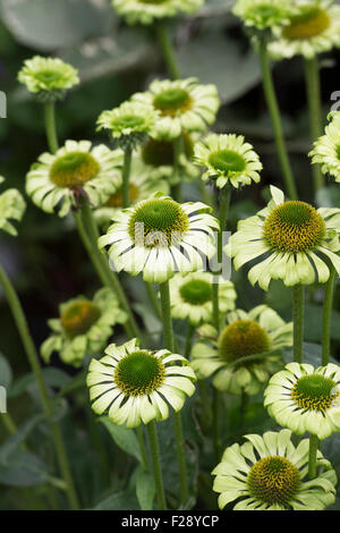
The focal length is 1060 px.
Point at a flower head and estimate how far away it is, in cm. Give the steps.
Location: (161, 238)
Endpoints: (100, 246), (218, 227)
Size in the image = sqrt((218 - 100)^2 + (246 - 227)^2) = 120 px
Actual size ≈ 6.2 cm
Distance from the camera = focal length * actual size / size in the image = 1060 * 6.2 / 120 = 54.8 cm
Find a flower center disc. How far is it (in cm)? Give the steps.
Location: (294, 227)
Endpoints: (263, 228), (324, 226)
Size in the image = sqrt((324 - 263)^2 + (228 - 226)^2) = 61 px
Actual size ≈ 3.2 cm
Distance from the camera = focal length * actual size / size in the image = 1060 * 3.2 / 61 = 55.6 cm
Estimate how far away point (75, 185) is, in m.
0.654
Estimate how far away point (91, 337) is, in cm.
69.4
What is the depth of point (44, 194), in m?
0.668
